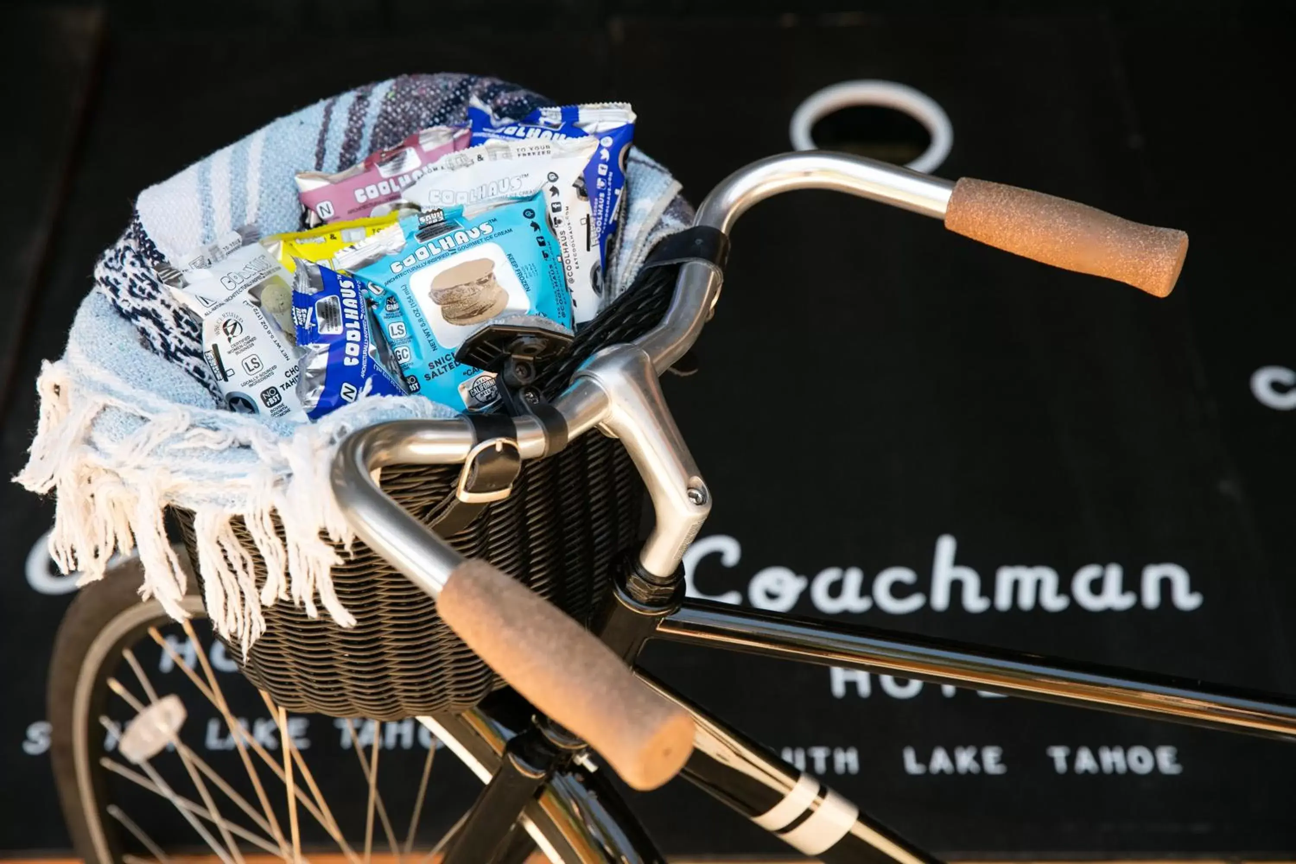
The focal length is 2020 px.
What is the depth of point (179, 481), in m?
1.14
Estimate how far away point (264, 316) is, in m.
1.33
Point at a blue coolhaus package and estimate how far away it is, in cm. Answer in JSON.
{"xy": [464, 290], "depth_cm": 132.9}
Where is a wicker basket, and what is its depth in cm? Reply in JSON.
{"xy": [511, 535], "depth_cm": 125.0}
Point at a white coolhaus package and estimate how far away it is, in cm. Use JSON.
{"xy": [529, 179], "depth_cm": 138.3}
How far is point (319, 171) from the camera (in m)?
1.48
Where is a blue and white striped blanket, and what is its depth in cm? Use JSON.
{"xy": [166, 385], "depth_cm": 124.2}
